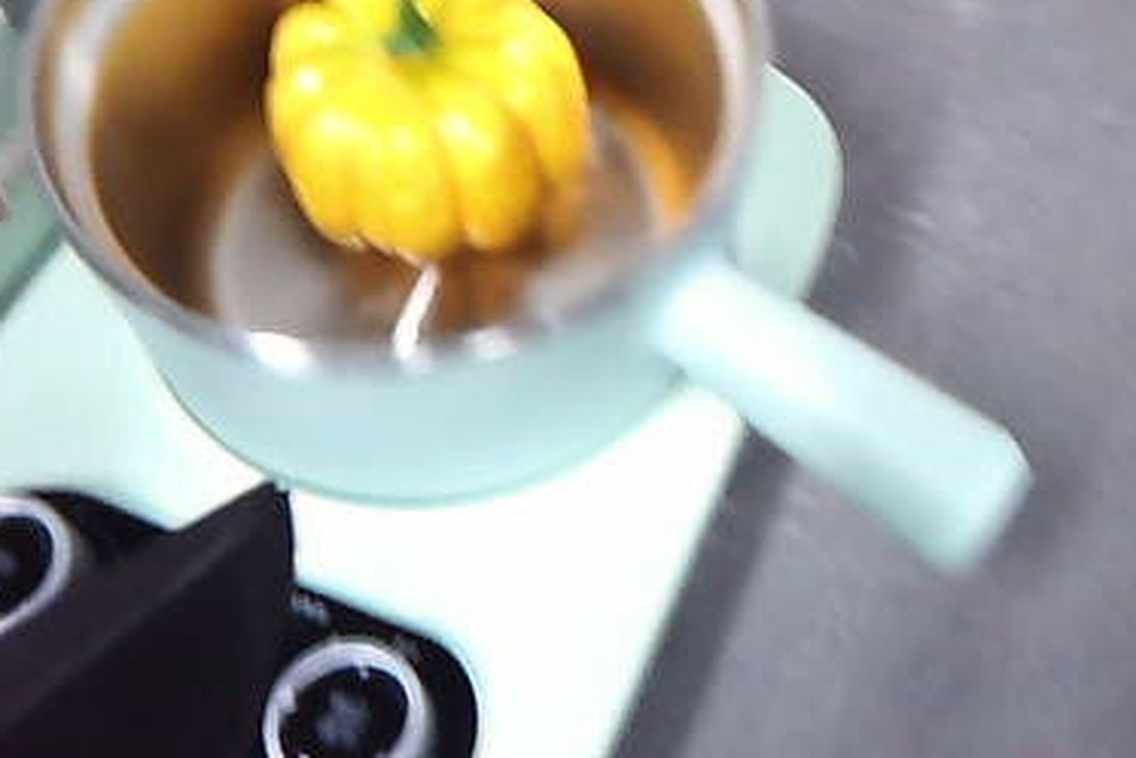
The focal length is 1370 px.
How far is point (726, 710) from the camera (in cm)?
36.5
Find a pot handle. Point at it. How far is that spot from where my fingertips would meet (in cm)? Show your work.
Where the fingertips would meet: at (747, 522), depth ≈ 12.3 cm
Pot handle: at (899, 442), depth ≈ 27.9 cm
Ahead = object depth - fingertip depth = 27.9 - 12.3 = 15.6 cm
Right of the fingertips ≈ 3.2 cm
Down from the fingertips ≈ 2.1 cm
Total distance = √(ahead² + right² + down²) = √(15.6² + 3.2² + 2.1²) = 16.1 cm
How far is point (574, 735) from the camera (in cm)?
30.5
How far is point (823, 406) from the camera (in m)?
0.285
